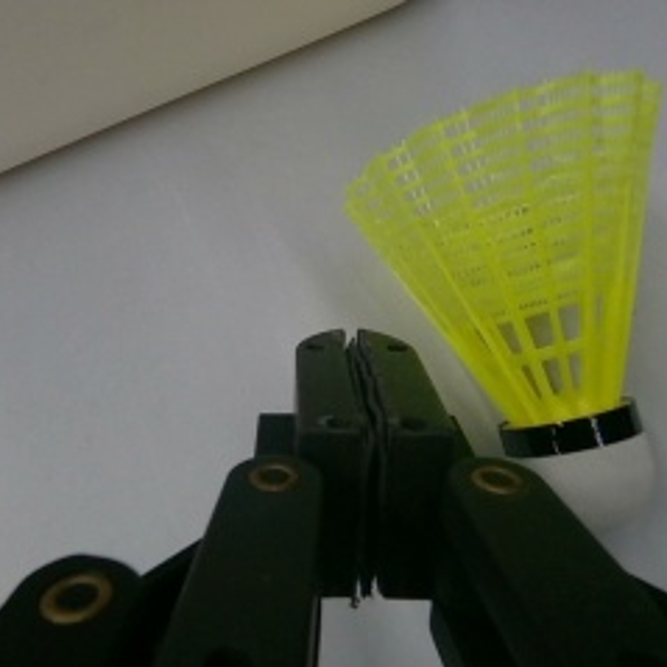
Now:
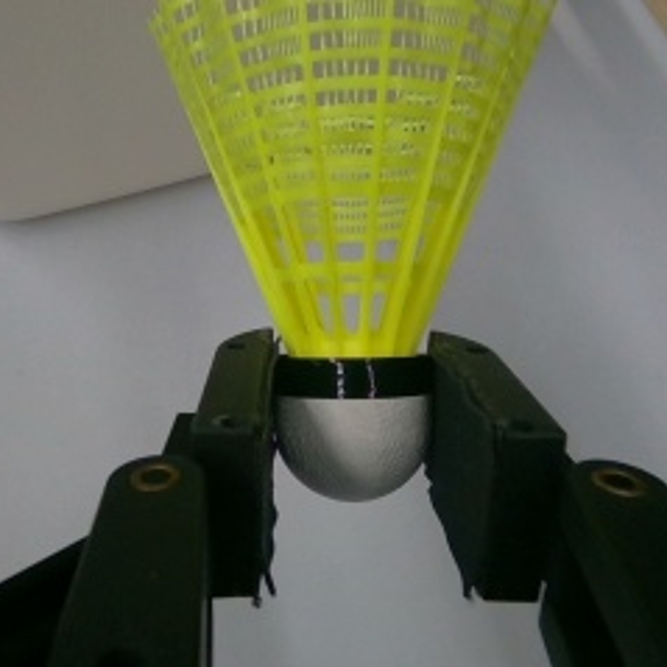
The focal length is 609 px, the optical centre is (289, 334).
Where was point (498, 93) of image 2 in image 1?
moved
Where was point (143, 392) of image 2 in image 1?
[5, 488]
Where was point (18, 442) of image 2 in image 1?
out of view
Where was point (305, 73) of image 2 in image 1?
moved
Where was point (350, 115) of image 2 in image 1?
moved
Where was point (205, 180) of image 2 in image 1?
[85, 153]
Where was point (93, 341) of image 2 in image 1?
out of view
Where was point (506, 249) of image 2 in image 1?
hidden
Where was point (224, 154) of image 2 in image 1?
moved
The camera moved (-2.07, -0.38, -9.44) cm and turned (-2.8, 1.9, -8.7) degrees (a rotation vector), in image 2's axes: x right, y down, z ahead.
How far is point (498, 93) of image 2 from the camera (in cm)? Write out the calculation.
In image 1: it moved, so can't triangulate
Estimated depth ≈ 8.8 cm
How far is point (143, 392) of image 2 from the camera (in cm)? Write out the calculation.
In image 1: (5, 488)
Lens distortion: small
Corrected for the turn = (5, 488) rotated by (2.8, -1.9, 8.7) degrees = (-35, 413)
Parallax in x = -35 - 143 = -178 px
Pixels from centre = -35 - 289 = -324 px
Depth = (focal length · move right - pixels from centre · move ahead) / parallax = (609 · (-2.07) - (-324) · (-9.44)) / (-178) = (-1260.63 - 3058.56) / (-178) = -4319.19 / (-178) = 24.3 cm
